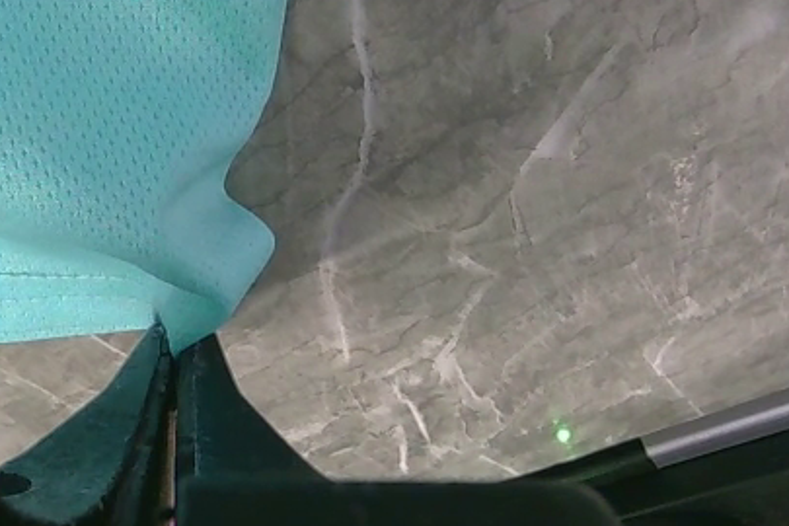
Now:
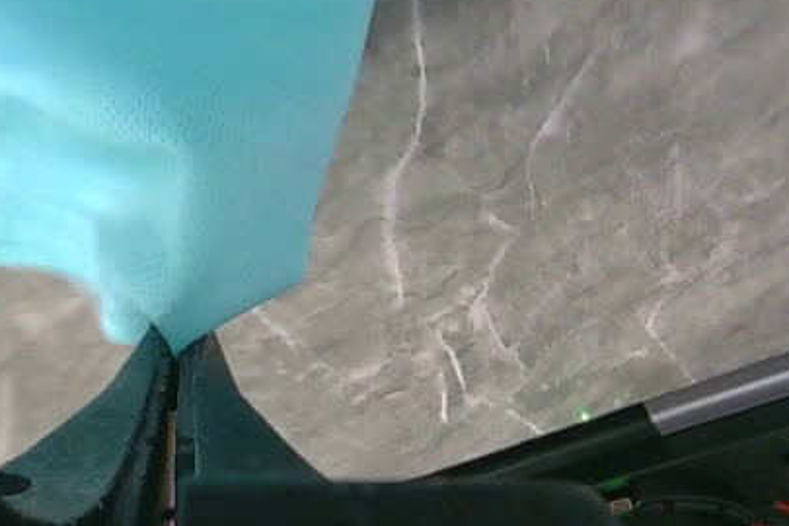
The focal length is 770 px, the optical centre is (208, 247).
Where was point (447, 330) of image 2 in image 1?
[406, 383]
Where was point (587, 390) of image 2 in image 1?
[575, 431]
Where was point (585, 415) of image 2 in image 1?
[571, 455]
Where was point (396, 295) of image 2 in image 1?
[340, 351]
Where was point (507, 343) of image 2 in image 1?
[481, 392]
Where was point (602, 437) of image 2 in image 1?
[590, 473]
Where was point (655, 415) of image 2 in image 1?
[652, 449]
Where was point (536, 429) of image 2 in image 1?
[513, 471]
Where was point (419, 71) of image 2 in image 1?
[362, 80]
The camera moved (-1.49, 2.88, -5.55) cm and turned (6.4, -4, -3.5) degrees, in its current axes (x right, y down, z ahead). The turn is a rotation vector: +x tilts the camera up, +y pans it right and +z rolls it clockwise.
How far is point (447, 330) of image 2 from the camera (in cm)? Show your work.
In image 1: (406, 383)
Lens distortion: small
Without the rotation = (406, 383) rotated by (-6.4, 4, 3.5) degrees = (459, 492)
Parallax in y = 492 - 330 = 162 px
Pixels from centre = 492 - 247 = 245 px
Depth = (focal length · move down - pixels from centre · move ahead) / parallax = (770 · 2.88 - 245 · (-5.55)) / 162 = (2217.6 - (-1359.75)) / 162 = 3577.35 / 162 = 22.1 cm
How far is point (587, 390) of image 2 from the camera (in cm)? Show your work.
In image 1: (575, 431)
Lens distortion: small
Without the rotation = (575, 431) rotated by (-6.4, 4, 3.5) degrees = (643, 559)
Parallax in y = 559 - 390 = 169 px
Pixels from centre = 559 - 247 = 312 px
Depth = (focal length · move down - pixels from centre · move ahead) / parallax = (770 · 2.88 - 312 · (-5.55)) / 169 = (2217.6 - (-1731.6)) / 169 = 3949.2 / 169 = 23.4 cm
